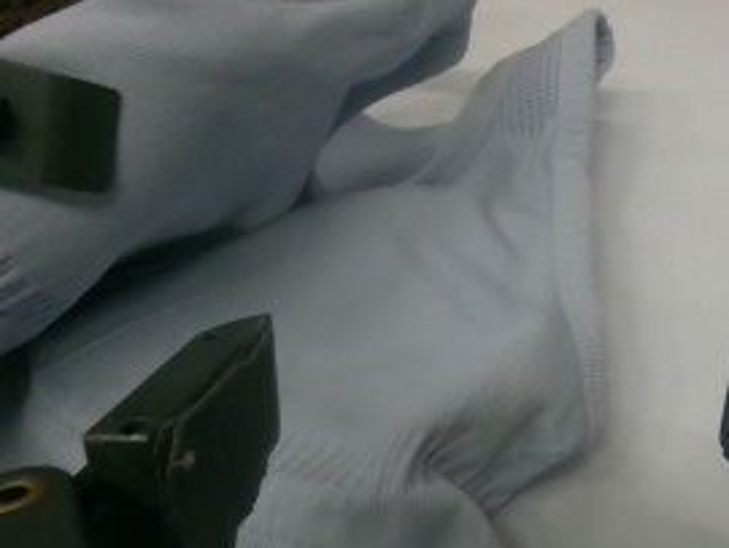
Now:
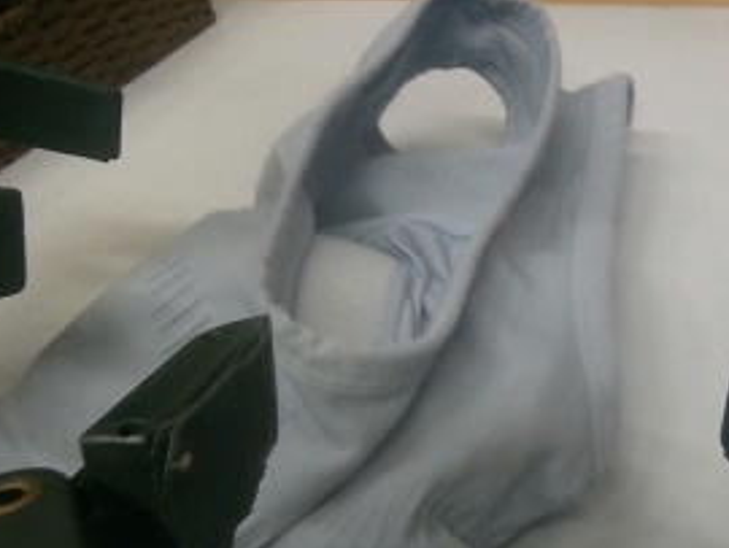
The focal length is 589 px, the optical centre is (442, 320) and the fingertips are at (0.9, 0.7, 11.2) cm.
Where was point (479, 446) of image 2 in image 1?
[472, 398]
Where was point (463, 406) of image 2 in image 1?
[455, 362]
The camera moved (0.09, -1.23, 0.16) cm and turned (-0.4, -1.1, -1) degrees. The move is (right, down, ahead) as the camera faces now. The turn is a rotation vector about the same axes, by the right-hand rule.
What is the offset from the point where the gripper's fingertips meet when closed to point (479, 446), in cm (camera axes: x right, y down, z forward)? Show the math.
In image 1: (472, 398)
Lens distortion: small
With the camera's turn undone = (472, 398) rotated by (0.4, 1.1, 1) degrees = (482, 395)
Disparity in y = 395 - 446 = -51 px
Pixels from centre = 395 - 320 = 75 px
Depth = (focal length · move down - pixels from centre · move ahead) / disparity = (589 · (-1.23) - 75 · 0.16) / (-51) = (-724.47 - 12) / (-51) = -736.47 / (-51) = 14.4 cm
Right of the camera = (x - centre x) · depth / focal length = (479 - 442) · 14.4 / 589 = 0.9 cm
Down from the camera = (y - centre y) · depth / focal length = (446 - 320) · 14.4 / 589 = 3.1 cm
Offset = (right, down, depth) - fingertips = (0.9, 3.1, 14.4) - (0.9, 0.7, 11.2) = (0.0, 2.4, 3.2) cm
Would the fingertips close on that exact spot? no
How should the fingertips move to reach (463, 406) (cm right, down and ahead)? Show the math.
In image 1: (455, 362)
Lens distortion: small
With the camera's turn undone = (455, 362) rotated by (0.4, 1.1, 1) degrees = (466, 358)
Disparity in y = 358 - 406 = -48 px
Pixels from centre = 358 - 320 = 38 px
Depth = (focal length · move down - pixels from centre · move ahead) / disparity = (589 · (-1.23) - 38 · 0.16) / (-48) = (-724.47 - 6.08) / (-48) = -730.55 / (-48) = 15.2 cm
Right of the camera = (x - centre x) · depth / focal length = (463 - 442) · 15.2 / 589 = 0.5 cm
Down from the camera = (y - centre y) · depth / focal length = (406 - 320) · 15.2 / 589 = 2.2 cm
Offset = (right, down, depth) - fingertips = (0.5, 2.2, 15.2) - (0.9, 0.7, 11.2) = (-0.4, 1.5, 4.0) cm
Would the fingertips close on that exact spot? no
